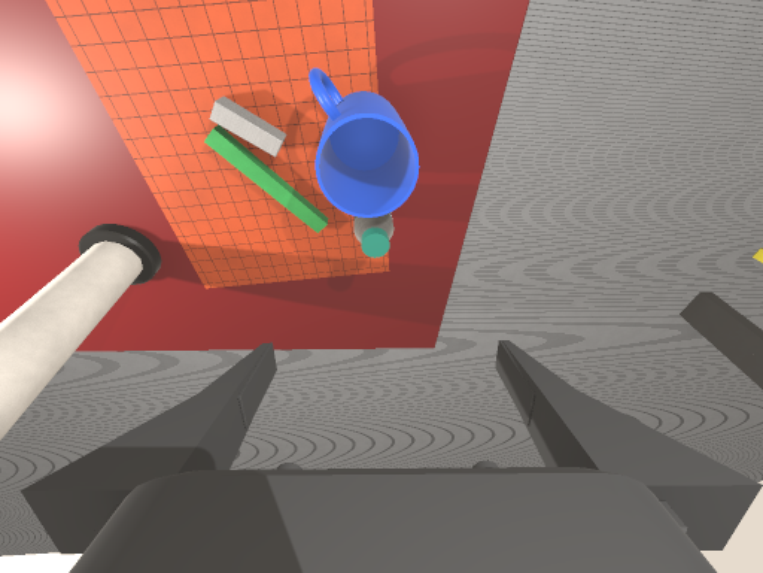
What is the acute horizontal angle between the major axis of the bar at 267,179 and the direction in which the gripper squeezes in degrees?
49
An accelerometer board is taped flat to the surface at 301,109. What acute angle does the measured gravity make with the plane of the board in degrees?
90
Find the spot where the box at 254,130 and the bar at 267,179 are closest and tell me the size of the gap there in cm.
1.1
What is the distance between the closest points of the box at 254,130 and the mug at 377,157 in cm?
4.4
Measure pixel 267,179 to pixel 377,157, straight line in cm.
13.4
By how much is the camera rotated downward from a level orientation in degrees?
50
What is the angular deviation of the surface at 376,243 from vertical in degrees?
89
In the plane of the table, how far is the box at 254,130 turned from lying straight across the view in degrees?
34
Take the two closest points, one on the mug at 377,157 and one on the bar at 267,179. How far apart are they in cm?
6.6
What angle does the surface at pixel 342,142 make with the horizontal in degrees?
1
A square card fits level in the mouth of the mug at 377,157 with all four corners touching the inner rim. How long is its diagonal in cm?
8.4
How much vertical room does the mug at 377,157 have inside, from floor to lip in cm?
11.2
